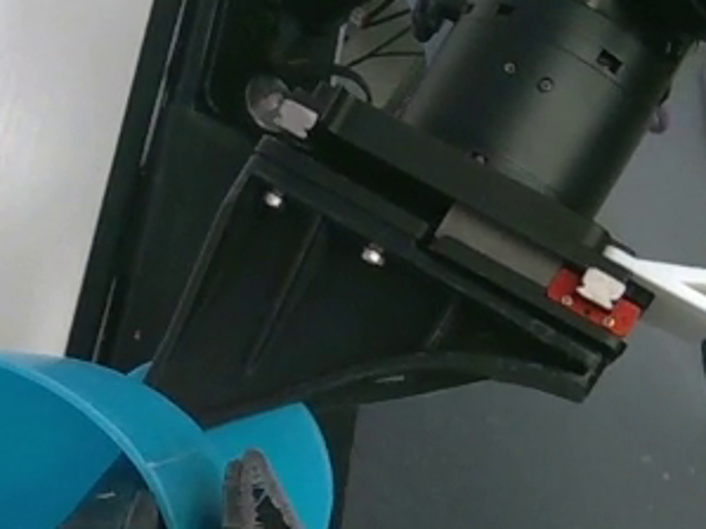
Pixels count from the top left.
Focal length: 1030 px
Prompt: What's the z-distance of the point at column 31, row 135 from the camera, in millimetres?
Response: 418 mm

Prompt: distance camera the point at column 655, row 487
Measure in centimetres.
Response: 65.3 cm

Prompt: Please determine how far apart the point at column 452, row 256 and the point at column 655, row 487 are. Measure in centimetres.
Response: 46.7 cm

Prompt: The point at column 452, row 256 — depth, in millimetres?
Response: 239 mm

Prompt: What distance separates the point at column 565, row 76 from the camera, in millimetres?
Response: 254 mm

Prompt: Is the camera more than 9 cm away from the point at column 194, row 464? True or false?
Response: true

